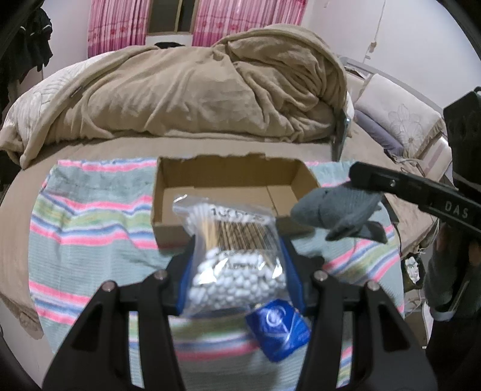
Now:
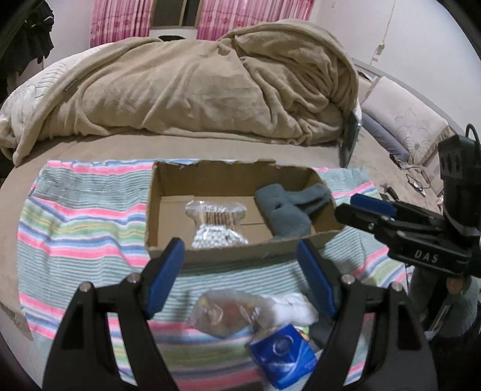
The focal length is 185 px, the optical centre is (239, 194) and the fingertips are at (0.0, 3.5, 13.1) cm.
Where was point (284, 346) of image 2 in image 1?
[277, 316]
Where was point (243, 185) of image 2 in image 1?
[237, 177]
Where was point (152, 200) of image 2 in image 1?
[156, 190]
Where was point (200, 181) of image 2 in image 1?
[199, 174]
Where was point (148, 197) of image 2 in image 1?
[153, 188]
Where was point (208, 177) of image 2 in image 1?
[205, 170]
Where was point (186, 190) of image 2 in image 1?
[187, 182]
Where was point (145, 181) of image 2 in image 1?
[149, 176]
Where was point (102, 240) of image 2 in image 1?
[111, 228]
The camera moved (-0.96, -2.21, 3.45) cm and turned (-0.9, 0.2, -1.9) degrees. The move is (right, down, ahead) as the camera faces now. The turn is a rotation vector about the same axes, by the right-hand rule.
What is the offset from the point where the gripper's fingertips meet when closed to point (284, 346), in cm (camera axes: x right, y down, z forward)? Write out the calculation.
Match in image 1: (277, 316)
Lens distortion: too large to triangulate
Depth ≈ 14.2 cm
Right of the camera ≈ 4.8 cm
Down from the camera ≈ 16.1 cm
From the fingertips = (right, down, depth) − fingertips = (4.8, 16.1, 14.2) − (0.0, 3.5, 13.1) = (4.8, 12.6, 1.1) cm
If I closed now, would that point be between the fingertips? no
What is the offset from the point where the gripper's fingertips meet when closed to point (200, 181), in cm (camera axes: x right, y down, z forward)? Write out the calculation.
Match in image 1: (199, 174)
Lens distortion: too large to triangulate
Depth ≈ 26.6 cm
Right of the camera = (x − centre x) × depth / focal length = (200 − 239) × 26.6 / 185 = -5.6 cm
Down from the camera = (y − centre y) × depth / focal length = (181 − 194) × 26.6 / 185 = -1.9 cm
From the fingertips = (right, down, depth) − fingertips = (-5.6, -1.9, 26.6) − (0.0, 3.5, 13.1) = (-5.6, -5.4, 13.5) cm
If I closed now, would that point be between the fingertips? no
